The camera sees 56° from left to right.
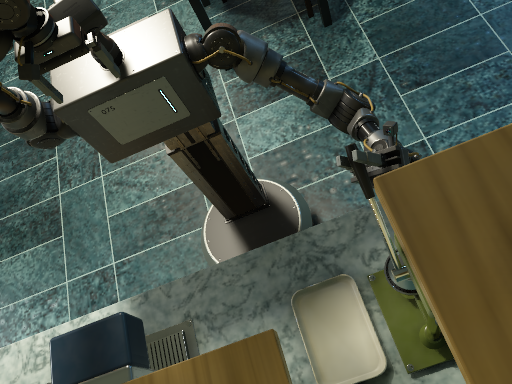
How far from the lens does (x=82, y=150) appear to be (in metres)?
3.135

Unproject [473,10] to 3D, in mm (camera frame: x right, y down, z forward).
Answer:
(1227, -1024, 2728)

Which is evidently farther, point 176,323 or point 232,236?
point 232,236

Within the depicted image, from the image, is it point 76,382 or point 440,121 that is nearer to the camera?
point 76,382

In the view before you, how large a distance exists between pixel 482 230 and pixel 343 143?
2245 mm

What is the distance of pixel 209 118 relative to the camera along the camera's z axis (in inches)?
53.20

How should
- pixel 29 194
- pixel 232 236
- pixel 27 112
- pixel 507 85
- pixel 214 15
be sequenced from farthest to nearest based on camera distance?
pixel 214 15, pixel 29 194, pixel 507 85, pixel 232 236, pixel 27 112

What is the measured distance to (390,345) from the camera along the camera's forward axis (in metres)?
1.260

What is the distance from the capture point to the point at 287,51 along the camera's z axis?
117.90 inches

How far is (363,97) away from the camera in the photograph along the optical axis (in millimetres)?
1262

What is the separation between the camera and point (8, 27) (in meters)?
0.720

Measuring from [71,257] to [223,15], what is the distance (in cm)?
186.4

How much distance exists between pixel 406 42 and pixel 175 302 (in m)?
2.070

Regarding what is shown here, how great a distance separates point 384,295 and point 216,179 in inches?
35.55

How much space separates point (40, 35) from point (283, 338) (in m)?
0.974

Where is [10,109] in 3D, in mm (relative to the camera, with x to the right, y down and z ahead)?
(-563, -189, 1110)

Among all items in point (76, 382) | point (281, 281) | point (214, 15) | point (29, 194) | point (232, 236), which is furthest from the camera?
point (214, 15)

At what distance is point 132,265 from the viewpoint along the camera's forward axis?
104.34 inches

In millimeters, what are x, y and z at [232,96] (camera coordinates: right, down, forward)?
(-144, -586, 2966)

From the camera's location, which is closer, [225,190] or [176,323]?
[176,323]

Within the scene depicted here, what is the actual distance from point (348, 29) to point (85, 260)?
2.065 m

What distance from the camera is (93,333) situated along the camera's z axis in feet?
3.595

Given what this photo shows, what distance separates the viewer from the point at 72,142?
10.473ft
